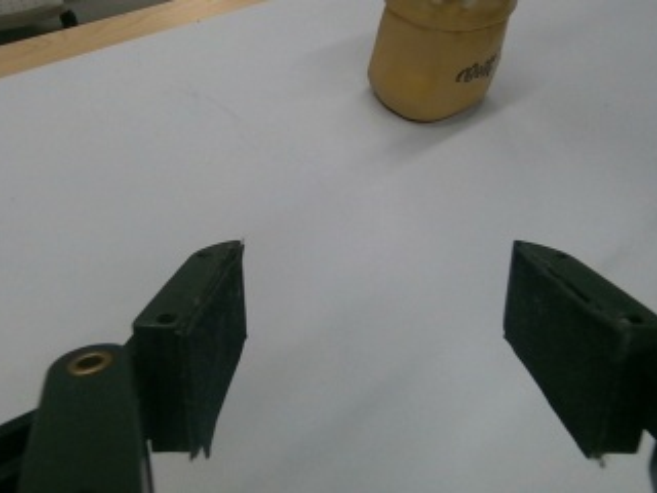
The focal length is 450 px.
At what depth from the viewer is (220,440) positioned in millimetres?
167

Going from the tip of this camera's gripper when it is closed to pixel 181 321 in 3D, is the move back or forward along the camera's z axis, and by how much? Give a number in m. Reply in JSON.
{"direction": "back", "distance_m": 0.043}

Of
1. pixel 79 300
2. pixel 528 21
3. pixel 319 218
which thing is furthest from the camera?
pixel 528 21

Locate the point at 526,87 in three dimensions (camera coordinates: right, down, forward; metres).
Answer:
(0.143, -0.115, 0.320)

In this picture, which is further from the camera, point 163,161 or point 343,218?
point 163,161

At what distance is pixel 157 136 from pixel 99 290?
113 millimetres

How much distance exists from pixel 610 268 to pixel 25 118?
35.6cm

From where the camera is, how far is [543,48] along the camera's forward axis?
0.36 m

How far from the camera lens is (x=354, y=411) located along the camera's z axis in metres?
0.17

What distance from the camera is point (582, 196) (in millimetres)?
252

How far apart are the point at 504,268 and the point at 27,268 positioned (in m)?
0.23

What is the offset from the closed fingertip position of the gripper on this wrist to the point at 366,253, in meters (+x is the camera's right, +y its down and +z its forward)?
(0.009, -0.004, 0.110)

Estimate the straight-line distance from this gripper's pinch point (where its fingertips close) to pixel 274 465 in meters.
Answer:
0.09

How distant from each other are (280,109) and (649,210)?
0.23 m

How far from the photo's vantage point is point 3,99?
0.30 m

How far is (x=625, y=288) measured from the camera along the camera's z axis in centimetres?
21.3

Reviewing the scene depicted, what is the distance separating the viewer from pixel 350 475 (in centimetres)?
16.0

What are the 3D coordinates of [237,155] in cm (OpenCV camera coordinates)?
(-5.5, -5.5, 26.8)

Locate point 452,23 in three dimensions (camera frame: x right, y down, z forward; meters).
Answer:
(0.067, -0.121, 0.240)

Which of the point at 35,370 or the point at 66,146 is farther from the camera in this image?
the point at 66,146

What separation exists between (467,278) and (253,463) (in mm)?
125

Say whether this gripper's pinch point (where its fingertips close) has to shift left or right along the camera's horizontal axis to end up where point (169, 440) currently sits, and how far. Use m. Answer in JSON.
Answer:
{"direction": "left", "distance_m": 0.035}

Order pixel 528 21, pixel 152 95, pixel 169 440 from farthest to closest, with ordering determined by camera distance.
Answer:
1. pixel 528 21
2. pixel 152 95
3. pixel 169 440

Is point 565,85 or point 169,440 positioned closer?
point 169,440

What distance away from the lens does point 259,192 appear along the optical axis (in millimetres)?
249

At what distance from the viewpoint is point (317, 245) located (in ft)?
0.74

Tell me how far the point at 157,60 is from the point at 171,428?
327 mm
